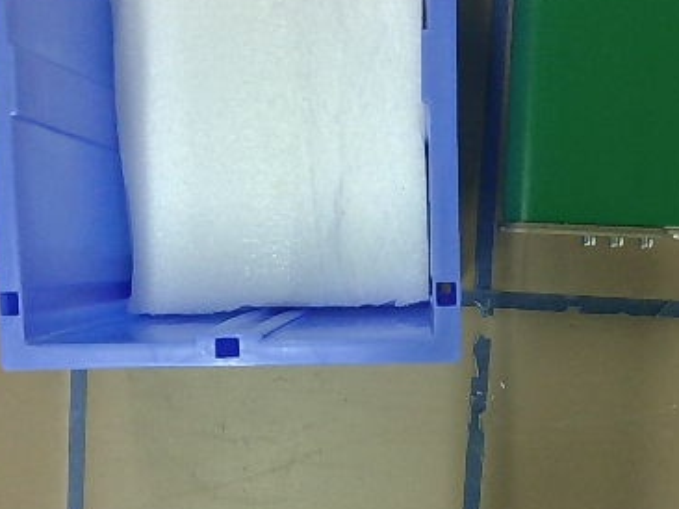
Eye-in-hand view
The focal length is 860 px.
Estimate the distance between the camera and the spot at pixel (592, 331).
around 19.5 inches
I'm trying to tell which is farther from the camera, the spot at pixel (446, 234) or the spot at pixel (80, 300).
the spot at pixel (80, 300)
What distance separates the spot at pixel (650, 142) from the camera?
around 16.5 inches
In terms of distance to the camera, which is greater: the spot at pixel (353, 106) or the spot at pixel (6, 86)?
the spot at pixel (353, 106)
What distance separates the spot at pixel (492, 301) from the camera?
around 19.7 inches
